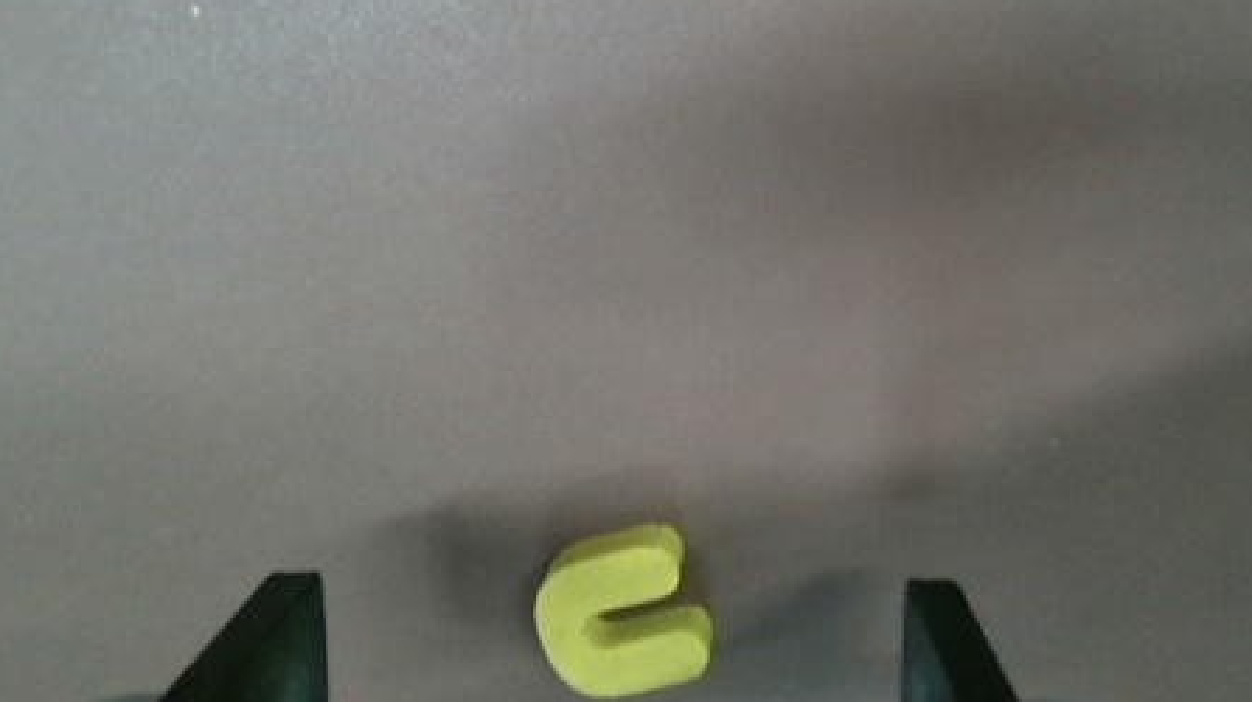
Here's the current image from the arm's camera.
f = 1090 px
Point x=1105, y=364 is 0 mm above the work surface.
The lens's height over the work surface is 155 mm.
